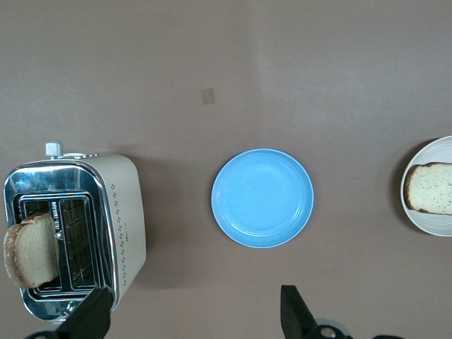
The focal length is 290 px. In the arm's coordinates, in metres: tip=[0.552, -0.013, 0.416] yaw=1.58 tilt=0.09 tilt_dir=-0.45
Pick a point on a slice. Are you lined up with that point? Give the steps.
Slice: at (31, 246)
Going straight down, the gripper lands at: (218, 178)
Gap right in the picture ≈ -0.255 m
Gap up in the picture ≈ -0.061 m
Picture right, in the arm's axes = (cos(yaw), sin(yaw)) = (cos(1.58), sin(1.58)) = (-0.009, 1.000)
Picture up, in the arm's axes = (-sin(yaw), cos(yaw)) = (-1.000, -0.009)
Move = gap right × picture right + gap up × picture up = -0.255 × (-0.009, 1.000) + (-0.061) × (-1.000, -0.009) = (0.063, -0.254) m
Goal = tip + move = (0.552, -0.013) + (0.063, -0.254) = (0.615, -0.267) m
Distance to move = √(0.063² + (-0.254)²) = 0.262 m
Lined up (within 0.02 m)? 0.262 ≥ 0.02, so no
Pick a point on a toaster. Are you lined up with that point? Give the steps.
Toaster: at (89, 192)
Going straight down, the gripper lands at: (218, 178)
Gap right in the picture ≈ -0.178 m
Gap up in the picture ≈ 0.010 m (as if seen from straight overhead; perspective puts the point's pixel below the landing spot)
Picture right, in the arm's axes = (cos(yaw), sin(yaw)) = (cos(1.58), sin(1.58)) = (-0.009, 1.000)
Picture up, in the arm's axes = (-sin(yaw), cos(yaw)) = (-1.000, -0.009)
Move = gap right × picture right + gap up × picture up = -0.178 × (-0.009, 1.000) + 0.010 × (-1.000, -0.009) = (-0.008, -0.178) m
Goal = tip + move = (0.552, -0.013) + (-0.008, -0.178) = (0.544, -0.191) m
Distance to move = √((-0.008)² + (-0.178)²) = 0.178 m
Lined up (within 0.02 m)? 0.178 ≥ 0.02, so no
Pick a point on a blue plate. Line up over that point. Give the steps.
Blue plate: at (261, 194)
Going straight down, the gripper lands at: (218, 178)
Gap right in the picture ≈ 0.085 m
Gap up in the picture ≈ -0.034 m
Picture right, in the arm's axes = (cos(yaw), sin(yaw)) = (cos(1.58), sin(1.58)) = (-0.009, 1.000)
Picture up, in the arm's axes = (-sin(yaw), cos(yaw)) = (-1.000, -0.009)
Move = gap right × picture right + gap up × picture up = 0.085 × (-0.009, 1.000) + (-0.034) × (-1.000, -0.009) = (0.033, 0.085) m
Goal = tip + move = (0.552, -0.013) + (0.033, 0.085) = (0.585, 0.072) m
Distance to move = √(0.033² + 0.085²) = 0.091 m
Already lined up (within 0.02 m)? 0.091 ≥ 0.02, so no
